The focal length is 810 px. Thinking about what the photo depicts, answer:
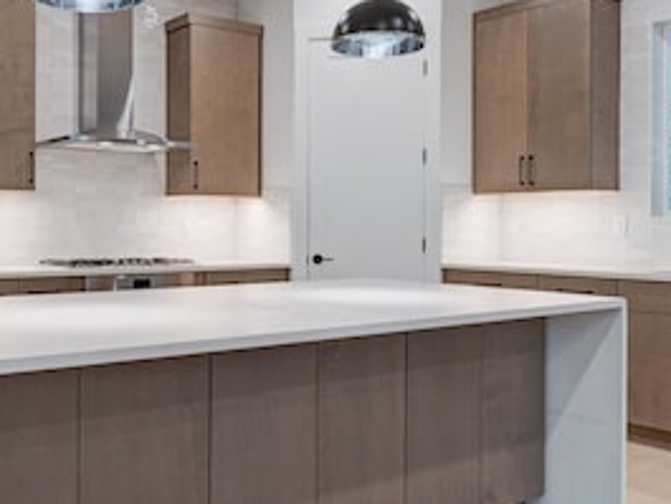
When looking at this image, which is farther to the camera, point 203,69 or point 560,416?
point 203,69

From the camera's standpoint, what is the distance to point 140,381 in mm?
2045

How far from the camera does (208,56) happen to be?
5.23 m

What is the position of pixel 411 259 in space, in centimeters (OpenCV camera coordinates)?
(45, 4, 527)

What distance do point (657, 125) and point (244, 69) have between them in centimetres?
253

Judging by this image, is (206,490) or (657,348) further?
(657,348)

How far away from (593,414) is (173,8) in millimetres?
3787

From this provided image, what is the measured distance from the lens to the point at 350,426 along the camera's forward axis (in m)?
2.57

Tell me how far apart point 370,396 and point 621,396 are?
1005 mm

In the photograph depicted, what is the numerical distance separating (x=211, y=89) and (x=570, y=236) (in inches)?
97.1

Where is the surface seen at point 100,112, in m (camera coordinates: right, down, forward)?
(-1.49, -0.88, 4.86)

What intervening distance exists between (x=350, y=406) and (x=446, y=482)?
1.83ft

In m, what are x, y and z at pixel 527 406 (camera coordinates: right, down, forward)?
(0.69, 0.57, 3.21)

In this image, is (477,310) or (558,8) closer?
(477,310)

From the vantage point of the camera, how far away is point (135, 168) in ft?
17.2

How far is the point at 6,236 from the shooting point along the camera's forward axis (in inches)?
184

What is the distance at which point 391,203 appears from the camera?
5.29 meters

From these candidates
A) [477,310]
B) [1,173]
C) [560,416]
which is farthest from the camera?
[1,173]

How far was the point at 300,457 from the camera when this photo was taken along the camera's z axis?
2.43m

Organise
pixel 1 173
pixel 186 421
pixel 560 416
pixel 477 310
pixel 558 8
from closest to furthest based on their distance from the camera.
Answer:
pixel 186 421 → pixel 477 310 → pixel 560 416 → pixel 1 173 → pixel 558 8

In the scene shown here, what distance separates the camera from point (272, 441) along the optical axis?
236cm

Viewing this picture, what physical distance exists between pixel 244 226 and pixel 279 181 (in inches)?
20.8

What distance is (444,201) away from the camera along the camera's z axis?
540 cm
